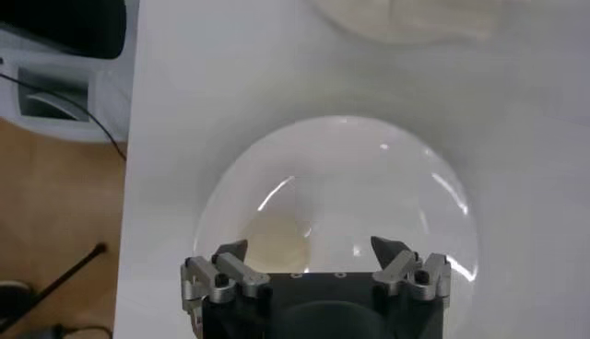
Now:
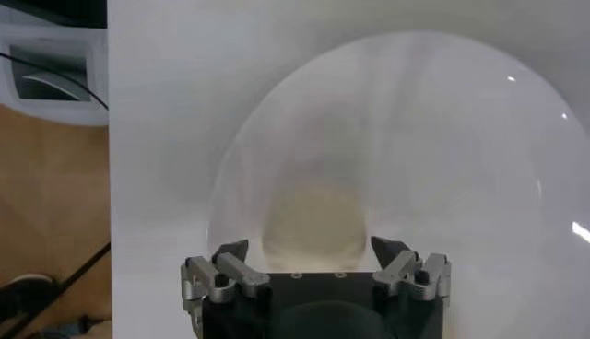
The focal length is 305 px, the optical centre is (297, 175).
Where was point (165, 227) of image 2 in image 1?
[162, 241]
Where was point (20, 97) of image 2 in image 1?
[22, 113]
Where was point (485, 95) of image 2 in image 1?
[398, 156]
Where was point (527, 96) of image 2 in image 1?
[426, 158]
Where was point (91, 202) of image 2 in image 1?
[77, 213]
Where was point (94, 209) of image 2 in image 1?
[79, 220]
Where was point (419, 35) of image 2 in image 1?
[351, 114]
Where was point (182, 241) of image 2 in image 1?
[174, 252]
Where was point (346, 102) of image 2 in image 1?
[300, 156]
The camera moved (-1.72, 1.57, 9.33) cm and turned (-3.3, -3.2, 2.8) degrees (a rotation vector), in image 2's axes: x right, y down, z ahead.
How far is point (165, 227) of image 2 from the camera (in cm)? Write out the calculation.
In image 1: (162, 241)
Lens distortion: small
With the camera's turn undone = (162, 241) rotated by (3.3, 3.2, -2.8) degrees = (186, 227)
Disparity in x = 186 - 165 = 21 px
Pixels from centre = 186 - 297 = -111 px
Depth = (focal length · move right - pixels from centre · move ahead) / disparity = (305 · (-1.72) - (-111) · 9.33) / 21 = (-524.6 - (-1035.63)) / 21 = 511.03 / 21 = 24.3 cm
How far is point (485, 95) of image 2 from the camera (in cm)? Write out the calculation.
In image 1: (398, 156)
Lens distortion: small
With the camera's turn undone = (398, 156) rotated by (3.3, 3.2, -2.8) degrees = (416, 132)
Disparity in x = 416 - 485 = -69 px
Pixels from centre = 416 - 297 = 119 px
Depth = (focal length · move right - pixels from centre · move ahead) / disparity = (305 · (-1.72) - 119 · 9.33) / (-69) = (-524.6 - 1110.27) / (-69) = -1634.87 / (-69) = 23.7 cm
